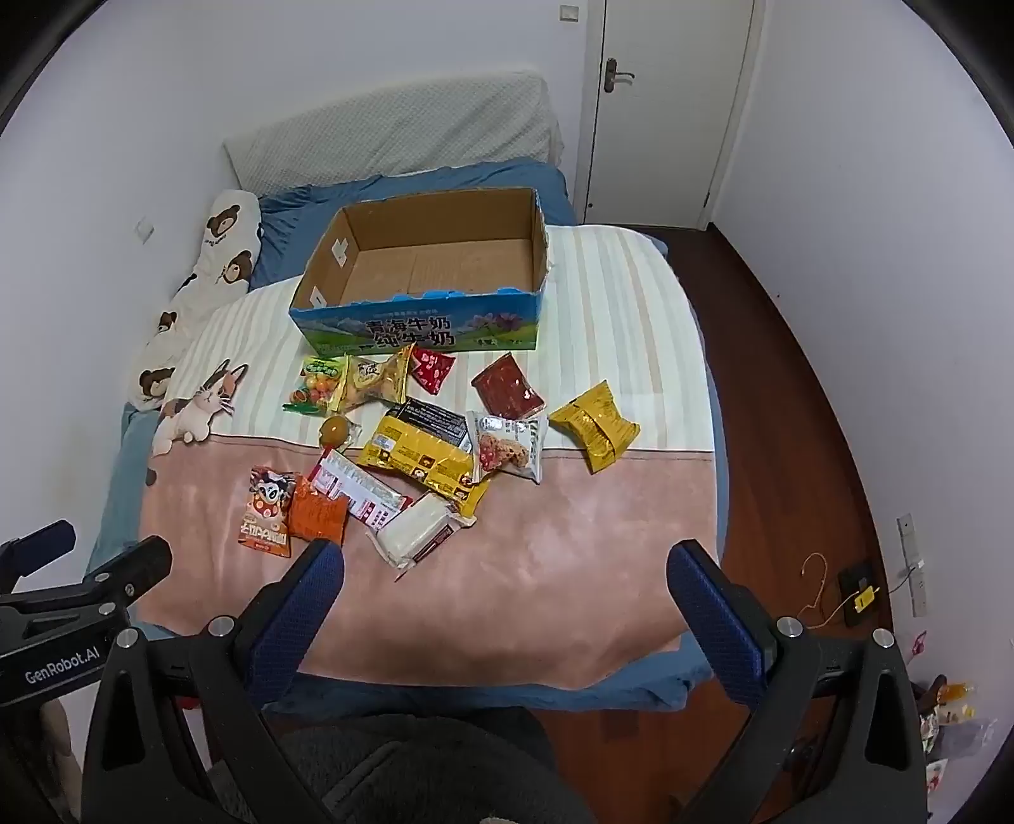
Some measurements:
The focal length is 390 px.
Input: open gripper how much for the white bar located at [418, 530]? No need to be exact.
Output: 52 mm
